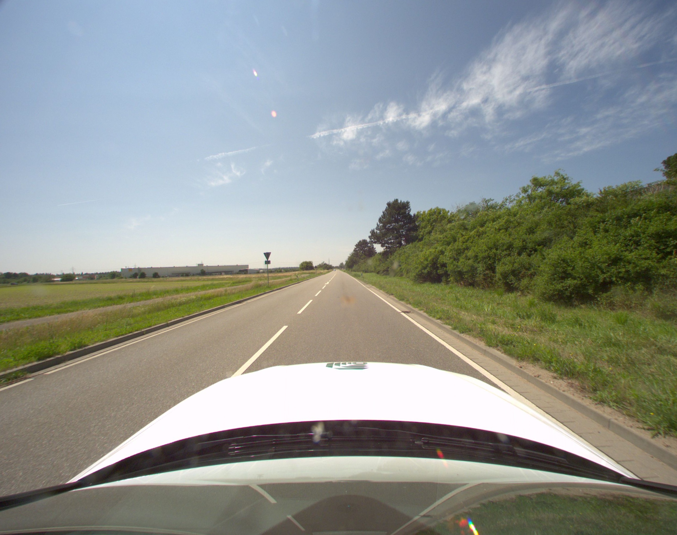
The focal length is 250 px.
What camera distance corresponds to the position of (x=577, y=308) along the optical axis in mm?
7512

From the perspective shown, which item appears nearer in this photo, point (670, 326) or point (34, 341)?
point (670, 326)

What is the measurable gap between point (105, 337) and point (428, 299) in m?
10.6

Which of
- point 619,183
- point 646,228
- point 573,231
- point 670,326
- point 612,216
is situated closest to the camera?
point 670,326

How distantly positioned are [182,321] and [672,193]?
17.2m

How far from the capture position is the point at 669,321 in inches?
224

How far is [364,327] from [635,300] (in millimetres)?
6898

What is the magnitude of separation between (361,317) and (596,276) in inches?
281

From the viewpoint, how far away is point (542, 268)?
28.9ft

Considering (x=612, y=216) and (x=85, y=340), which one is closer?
(x=85, y=340)

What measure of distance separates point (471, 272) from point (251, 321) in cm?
1161

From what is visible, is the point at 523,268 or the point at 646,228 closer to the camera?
the point at 646,228

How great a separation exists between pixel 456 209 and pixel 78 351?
1061 inches

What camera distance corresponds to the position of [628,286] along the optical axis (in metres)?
7.08

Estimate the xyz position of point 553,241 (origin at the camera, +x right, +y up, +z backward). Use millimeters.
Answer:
(8639, 992, -10402)

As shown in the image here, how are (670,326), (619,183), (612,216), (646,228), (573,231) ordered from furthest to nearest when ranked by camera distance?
(619,183) > (573,231) > (612,216) > (646,228) > (670,326)

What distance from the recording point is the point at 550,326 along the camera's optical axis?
18.5 ft

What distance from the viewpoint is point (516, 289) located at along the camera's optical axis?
36.5 ft

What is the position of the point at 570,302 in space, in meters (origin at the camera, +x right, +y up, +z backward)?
(7.32, -1.17, -8.17)

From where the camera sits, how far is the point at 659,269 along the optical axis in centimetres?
669

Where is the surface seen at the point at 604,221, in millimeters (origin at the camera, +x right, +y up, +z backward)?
(9365, 1576, -9093)

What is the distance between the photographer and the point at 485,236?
14.7 m

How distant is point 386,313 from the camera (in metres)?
8.51
